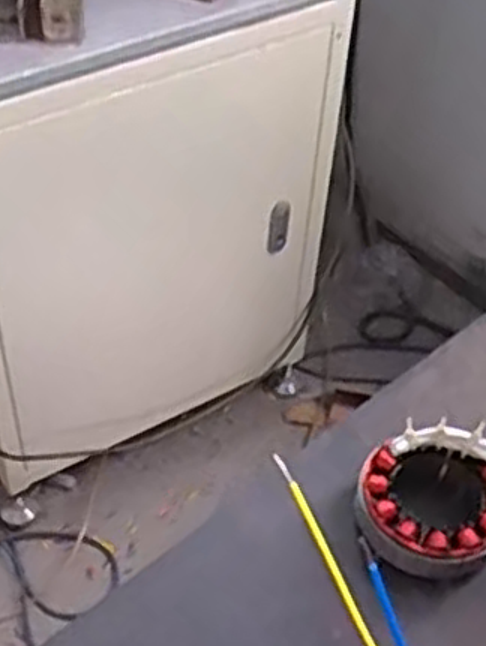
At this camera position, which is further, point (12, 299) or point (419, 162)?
point (419, 162)

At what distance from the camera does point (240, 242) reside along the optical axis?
4.324 feet

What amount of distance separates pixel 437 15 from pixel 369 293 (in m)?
0.488

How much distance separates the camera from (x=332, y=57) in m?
1.205

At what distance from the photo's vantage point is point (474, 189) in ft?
5.975

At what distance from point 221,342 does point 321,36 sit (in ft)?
1.540

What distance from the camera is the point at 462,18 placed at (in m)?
1.695

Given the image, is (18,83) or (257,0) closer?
(18,83)

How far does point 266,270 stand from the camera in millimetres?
1385

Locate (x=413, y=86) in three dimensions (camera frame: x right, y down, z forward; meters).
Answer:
(0.308, -0.429, 1.796)

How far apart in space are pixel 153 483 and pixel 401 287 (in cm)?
58.1

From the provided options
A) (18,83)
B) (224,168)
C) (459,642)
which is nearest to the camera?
(459,642)

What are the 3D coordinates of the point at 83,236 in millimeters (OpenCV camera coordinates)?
(-192, -104, 1144)

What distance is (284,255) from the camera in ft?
4.544

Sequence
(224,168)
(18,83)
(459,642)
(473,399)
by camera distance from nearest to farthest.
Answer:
1. (459,642)
2. (473,399)
3. (18,83)
4. (224,168)

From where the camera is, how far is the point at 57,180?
41.84 inches

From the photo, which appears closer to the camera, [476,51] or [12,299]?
[12,299]

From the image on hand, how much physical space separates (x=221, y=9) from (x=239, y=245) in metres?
0.345

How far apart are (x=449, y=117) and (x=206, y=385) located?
711mm

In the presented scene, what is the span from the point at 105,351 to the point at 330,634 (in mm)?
823

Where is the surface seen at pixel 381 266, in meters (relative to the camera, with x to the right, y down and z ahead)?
(0.254, -0.103, 1.782)

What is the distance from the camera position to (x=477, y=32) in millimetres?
1697

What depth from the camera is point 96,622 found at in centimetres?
50.8
